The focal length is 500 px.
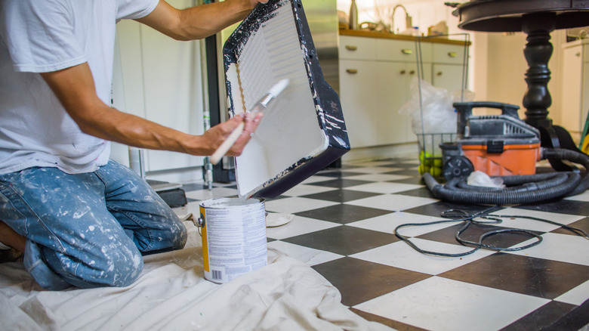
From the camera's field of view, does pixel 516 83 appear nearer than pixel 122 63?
No

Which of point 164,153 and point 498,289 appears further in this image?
point 164,153

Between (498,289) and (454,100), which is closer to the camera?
(498,289)

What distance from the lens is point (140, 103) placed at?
225 cm

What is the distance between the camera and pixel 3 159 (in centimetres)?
94

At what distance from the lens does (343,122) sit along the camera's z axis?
915mm

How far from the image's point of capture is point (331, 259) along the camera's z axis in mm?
1124

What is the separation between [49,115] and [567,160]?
203 centimetres

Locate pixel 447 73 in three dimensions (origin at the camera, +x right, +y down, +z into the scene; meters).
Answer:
(1.18, -0.71, 3.84)

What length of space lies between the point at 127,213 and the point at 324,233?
53 cm

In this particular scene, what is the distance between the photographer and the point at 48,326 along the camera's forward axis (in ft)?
2.60

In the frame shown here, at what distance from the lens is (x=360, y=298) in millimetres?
877

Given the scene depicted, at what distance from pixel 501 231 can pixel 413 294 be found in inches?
21.1

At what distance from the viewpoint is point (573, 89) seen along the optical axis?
4.24 metres

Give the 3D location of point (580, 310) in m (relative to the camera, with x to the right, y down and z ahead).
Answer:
(0.46, 0.23, 0.79)

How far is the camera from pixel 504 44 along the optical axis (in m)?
4.77

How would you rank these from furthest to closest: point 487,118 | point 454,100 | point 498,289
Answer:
point 454,100 > point 487,118 > point 498,289

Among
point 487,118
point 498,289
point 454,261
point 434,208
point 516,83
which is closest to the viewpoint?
point 498,289

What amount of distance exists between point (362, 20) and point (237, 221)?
12.7 ft

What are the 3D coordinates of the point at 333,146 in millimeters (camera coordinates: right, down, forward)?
(67, -33, 852)

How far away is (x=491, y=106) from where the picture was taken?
2.13 meters

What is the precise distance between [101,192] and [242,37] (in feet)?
1.54

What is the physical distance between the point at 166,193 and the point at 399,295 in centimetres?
120
